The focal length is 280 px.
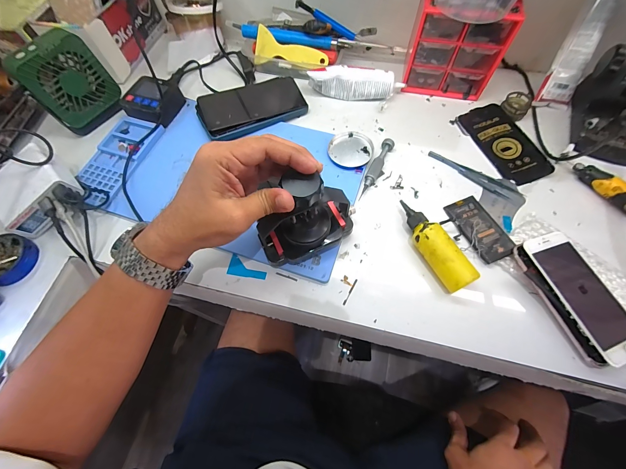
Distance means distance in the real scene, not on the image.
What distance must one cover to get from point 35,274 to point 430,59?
2.033ft

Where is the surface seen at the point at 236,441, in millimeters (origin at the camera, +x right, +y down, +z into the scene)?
(-109, 297, 399)

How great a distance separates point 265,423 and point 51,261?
1.185ft

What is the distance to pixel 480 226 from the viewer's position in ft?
1.121

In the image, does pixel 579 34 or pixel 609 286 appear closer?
pixel 609 286

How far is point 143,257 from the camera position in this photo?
0.240 m

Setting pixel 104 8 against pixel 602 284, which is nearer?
pixel 602 284

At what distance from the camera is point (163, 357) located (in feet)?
3.217

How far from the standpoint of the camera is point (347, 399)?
526 mm

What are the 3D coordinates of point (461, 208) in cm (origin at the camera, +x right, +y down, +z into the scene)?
(19.1, -3.3, 35.8)

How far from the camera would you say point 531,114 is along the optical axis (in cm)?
43.5

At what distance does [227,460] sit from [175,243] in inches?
13.32

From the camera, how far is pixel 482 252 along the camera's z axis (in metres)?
0.329

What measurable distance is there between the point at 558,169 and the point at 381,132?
0.246 m

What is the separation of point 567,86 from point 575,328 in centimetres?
36.0

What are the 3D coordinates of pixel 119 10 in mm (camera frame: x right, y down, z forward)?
(-314, -364, 453)

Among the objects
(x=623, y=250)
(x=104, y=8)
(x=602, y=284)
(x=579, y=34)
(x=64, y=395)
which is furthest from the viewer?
(x=104, y=8)

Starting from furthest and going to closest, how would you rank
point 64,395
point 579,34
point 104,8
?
point 104,8 > point 579,34 > point 64,395

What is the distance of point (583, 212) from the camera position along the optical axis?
36.0cm

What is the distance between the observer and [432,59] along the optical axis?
1.407 feet

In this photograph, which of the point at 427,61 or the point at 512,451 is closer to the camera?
the point at 512,451

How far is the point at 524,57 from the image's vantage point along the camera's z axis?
469 mm

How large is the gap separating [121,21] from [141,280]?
47.8 cm
